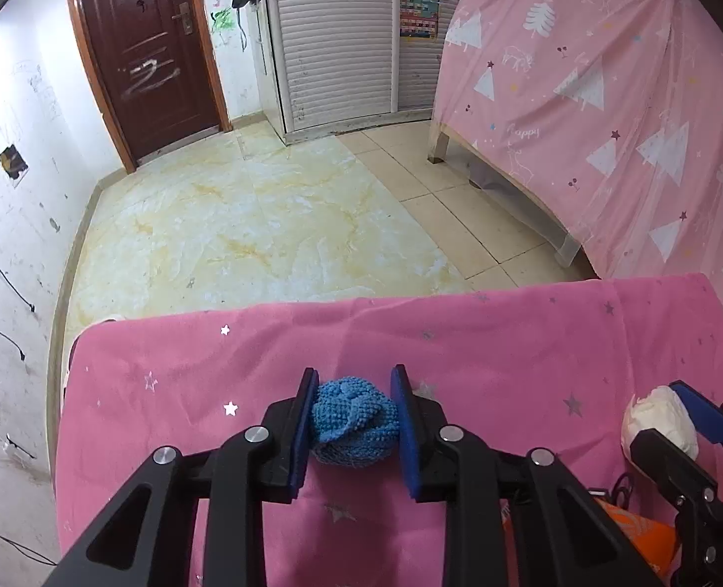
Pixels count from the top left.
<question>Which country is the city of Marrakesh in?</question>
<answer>Marrakesh is in Morocco.</answer>
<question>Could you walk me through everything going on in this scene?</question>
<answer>A black two-fingered gripper holds a blue, textured ball over a surface covered in pink cloth with stars. At the right, part of another gripper is next to a whitish round object, with something orange below it. Behind them are a tiled floor, a brown door, white slatted panels and a lighter pink cloth printed with trees and animals.</answer>
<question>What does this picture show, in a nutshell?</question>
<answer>It shows a black gripper holding a blue knitted-looking ball above a pink star-patterned cloth in a tiled room.</answer>
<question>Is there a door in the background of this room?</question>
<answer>Yes, there is a dark brown door at the back of the room.</answer>
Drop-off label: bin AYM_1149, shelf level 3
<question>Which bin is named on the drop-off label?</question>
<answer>Bin AYM_1149</answer>
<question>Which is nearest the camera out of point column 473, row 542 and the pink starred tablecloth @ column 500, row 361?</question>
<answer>Point column 473, row 542</answer>
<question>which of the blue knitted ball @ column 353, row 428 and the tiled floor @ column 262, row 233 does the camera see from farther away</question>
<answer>The tiled floor</answer>
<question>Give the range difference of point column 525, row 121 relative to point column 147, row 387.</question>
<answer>813mm</answer>
